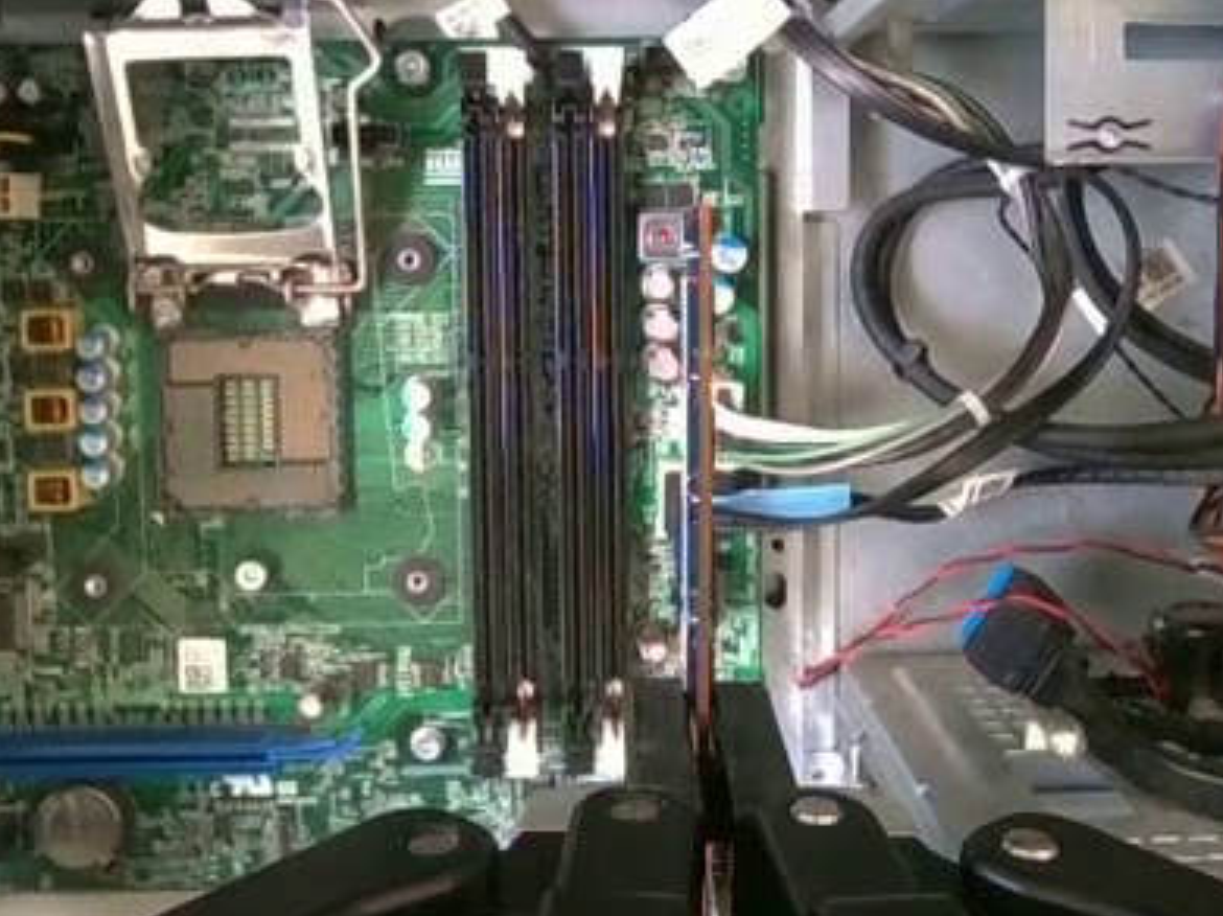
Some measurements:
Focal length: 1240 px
In the robot's view, is the open CPU socket narrower than 0.02 m?
no
Relative to the green motherboard at 264,607, where is the open CPU socket at 246,418 along the camera's left/right, up/down and forward/back axes? In meters, please.
left by 0.003 m, up by 0.044 m and back by 0.005 m
